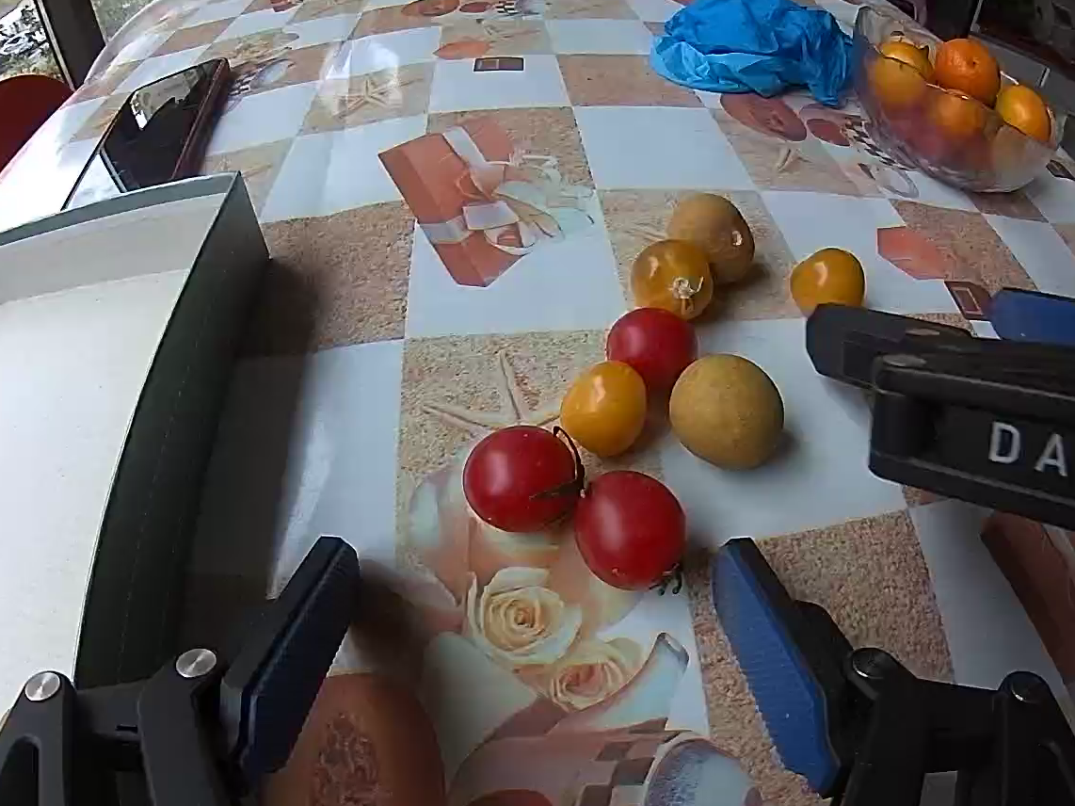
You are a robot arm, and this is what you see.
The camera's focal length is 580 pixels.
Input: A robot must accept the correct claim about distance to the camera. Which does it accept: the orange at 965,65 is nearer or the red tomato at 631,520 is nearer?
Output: The red tomato is nearer
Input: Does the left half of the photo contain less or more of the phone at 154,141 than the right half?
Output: More
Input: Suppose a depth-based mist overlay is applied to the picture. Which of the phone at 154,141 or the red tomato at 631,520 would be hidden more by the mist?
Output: The phone
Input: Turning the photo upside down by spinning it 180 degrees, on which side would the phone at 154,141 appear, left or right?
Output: Right
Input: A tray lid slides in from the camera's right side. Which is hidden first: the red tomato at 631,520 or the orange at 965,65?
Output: The orange
